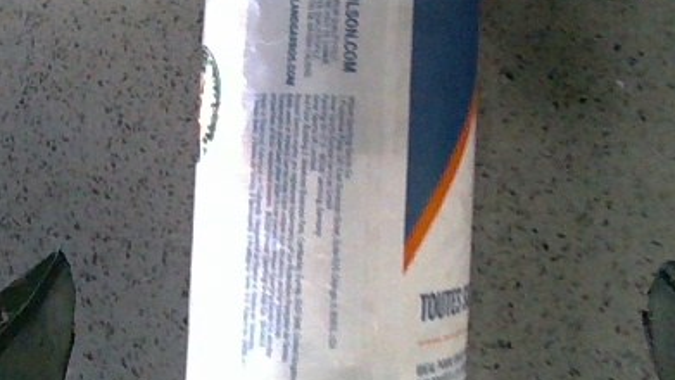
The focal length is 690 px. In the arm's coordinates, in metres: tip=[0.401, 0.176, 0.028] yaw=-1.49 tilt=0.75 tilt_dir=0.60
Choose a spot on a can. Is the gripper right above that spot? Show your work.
Can: pixel (334, 190)
Spot straight below the gripper: (437, 249)
Offset right in the picture ≈ -0.020 m
Offset up in the picture ≈ 0.013 m
Picture right, in the arm's axes = (cos(yaw), sin(yaw)) = (cos(-1.49), sin(-1.49)) = (0.081, -0.997)
Picture up, in the arm's axes = (-sin(yaw), cos(yaw)) = (0.997, 0.081)
Move = offset right * picture right + offset up * picture up = -0.020 * (0.081, -0.997) + 0.013 * (0.997, 0.081) = (0.011, 0.021) m
New position = tip + move = (0.401, 0.176) + (0.011, 0.021) = (0.412, 0.197) m
Distance to move = sqrt(0.011^2 + 0.021^2) = 0.024 m
Lined up (within 0.02 m)? 0.024 >= 0.02, so no
